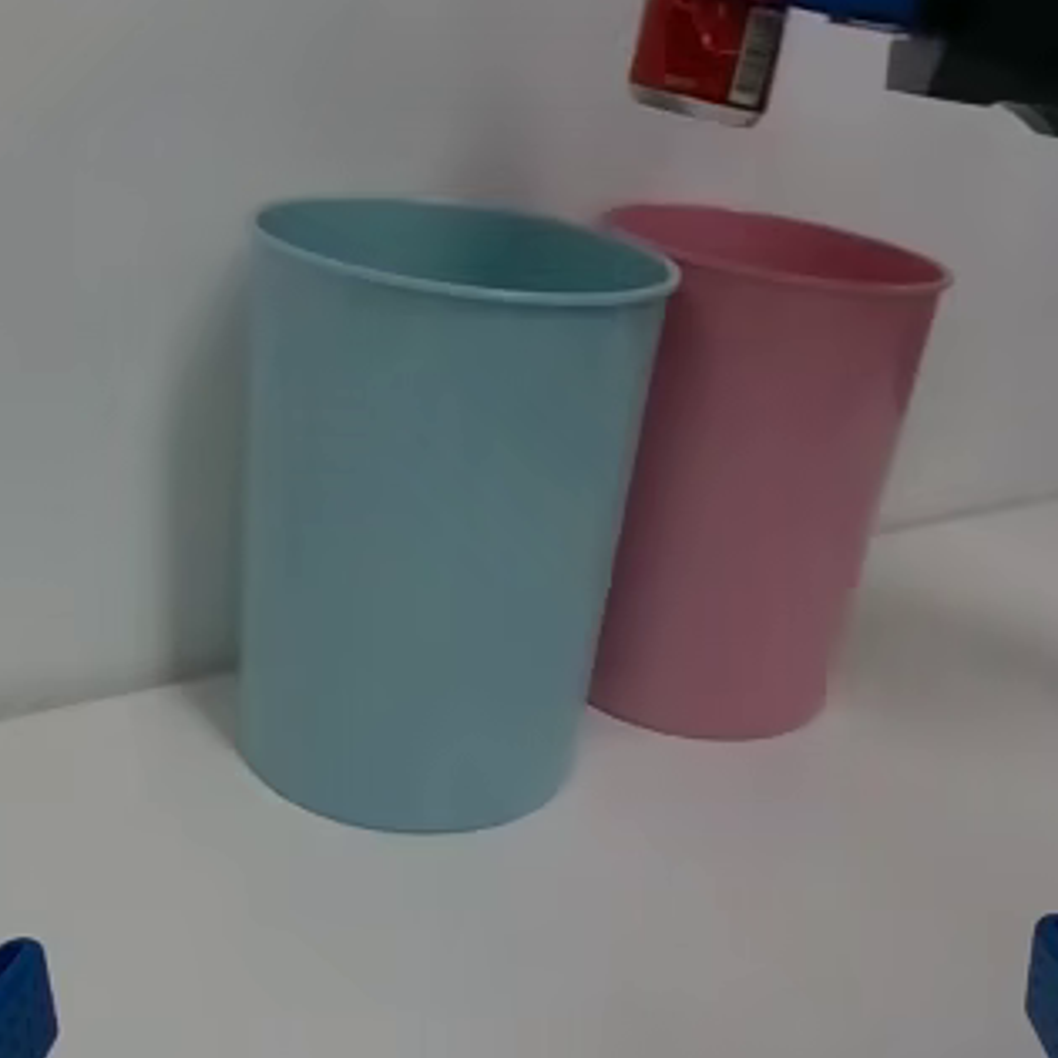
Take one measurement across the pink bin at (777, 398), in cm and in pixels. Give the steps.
Real span ≈ 25.3 cm
Edge pixels: (761, 732), (780, 215)
Span in the image = √((780 − 761)² + (732 − 215)²) = 517 px
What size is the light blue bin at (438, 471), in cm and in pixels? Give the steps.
Real span ≈ 26.7 cm
Edge pixels: (379, 823), (473, 209)
Span in the image = √((473 − 379)² + (823 − 209)²) = 621 px
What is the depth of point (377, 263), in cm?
56.6
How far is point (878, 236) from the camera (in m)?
0.704
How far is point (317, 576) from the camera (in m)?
0.474
